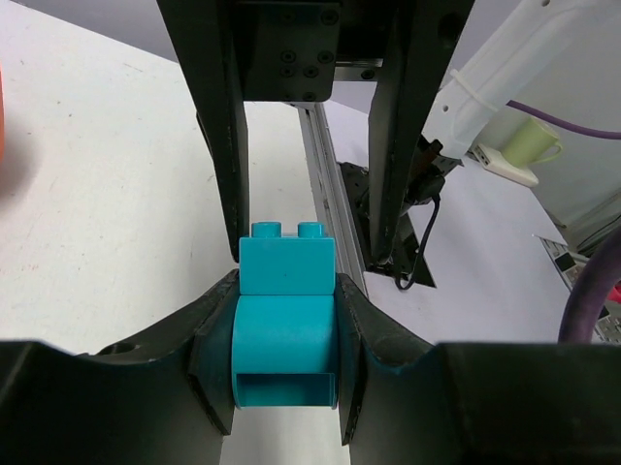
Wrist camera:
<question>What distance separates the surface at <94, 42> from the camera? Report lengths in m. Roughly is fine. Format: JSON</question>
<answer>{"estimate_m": 0.51}</answer>
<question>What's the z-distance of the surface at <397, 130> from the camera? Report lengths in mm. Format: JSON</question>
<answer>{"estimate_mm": 127}</answer>
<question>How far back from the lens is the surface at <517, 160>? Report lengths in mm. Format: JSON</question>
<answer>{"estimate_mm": 933}</answer>
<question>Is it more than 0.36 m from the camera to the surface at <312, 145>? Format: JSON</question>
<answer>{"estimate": true}</answer>
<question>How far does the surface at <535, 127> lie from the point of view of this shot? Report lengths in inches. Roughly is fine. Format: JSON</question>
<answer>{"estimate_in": 35}</answer>
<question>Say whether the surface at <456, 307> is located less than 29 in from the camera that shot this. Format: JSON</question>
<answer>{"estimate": true}</answer>
